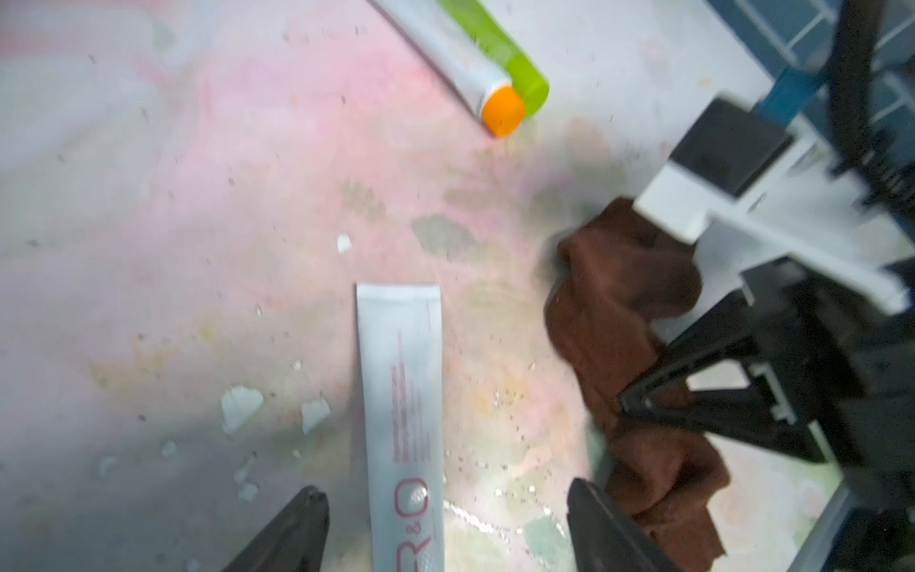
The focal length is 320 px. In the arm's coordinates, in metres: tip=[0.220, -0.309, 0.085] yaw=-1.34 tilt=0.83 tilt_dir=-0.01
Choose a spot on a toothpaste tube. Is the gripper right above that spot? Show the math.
Toothpaste tube: at (400, 420)
Where the gripper would land: (413, 454)
Offset right in the picture ~ -0.008 m
Offset up in the picture ~ 0.015 m
Picture right, in the arm's axes = (cos(yaw), sin(yaw)) = (cos(-1.34), sin(-1.34)) = (0.229, -0.973)
Picture up, in the arm's axes = (-sin(yaw), cos(yaw)) = (0.973, 0.229)
Move = offset right * picture right + offset up * picture up = -0.008 * (0.229, -0.973) + 0.015 * (0.973, 0.229) = (0.013, 0.011) m
Target = tip + move = (0.220, -0.309) + (0.013, 0.011) = (0.233, -0.298) m
Length of the move = sqrt(0.013**2 + 0.011**2) = 0.017 m
Lined up (within 0.02 m)? 0.017 < 0.02, so yes
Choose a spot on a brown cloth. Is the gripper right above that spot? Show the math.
Brown cloth: at (618, 296)
Where the gripper would land: (413, 454)
Offset right in the picture ~ 0.120 m
Offset up in the picture ~ 0.081 m
Picture right, in the arm's axes = (cos(yaw), sin(yaw)) = (cos(-1.34), sin(-1.34)) = (0.229, -0.973)
Picture up, in the arm's axes = (-sin(yaw), cos(yaw)) = (0.973, 0.229)
Move = offset right * picture right + offset up * picture up = 0.120 * (0.229, -0.973) + 0.081 * (0.973, 0.229) = (0.106, -0.098) m
Target = tip + move = (0.220, -0.309) + (0.106, -0.098) = (0.326, -0.407) m
Length of the move = sqrt(0.106**2 + (-0.098)**2) = 0.144 m
Lined up (within 0.02 m)? 0.144 >= 0.02, so no
